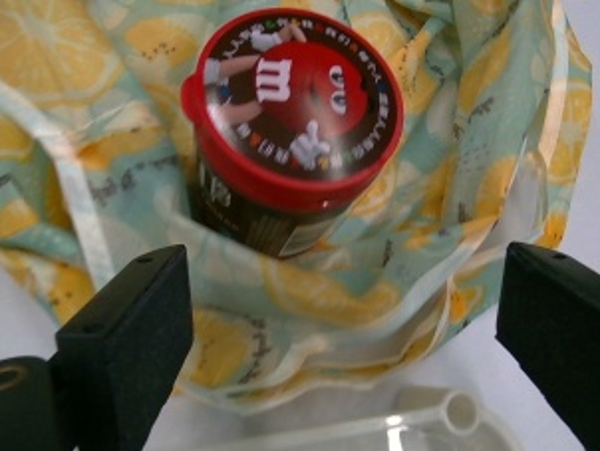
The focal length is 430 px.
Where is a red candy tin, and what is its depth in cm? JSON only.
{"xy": [291, 94], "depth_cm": 12.7}
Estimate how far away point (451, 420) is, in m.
0.162
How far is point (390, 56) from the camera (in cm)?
22.2
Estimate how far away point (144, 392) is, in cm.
7.2
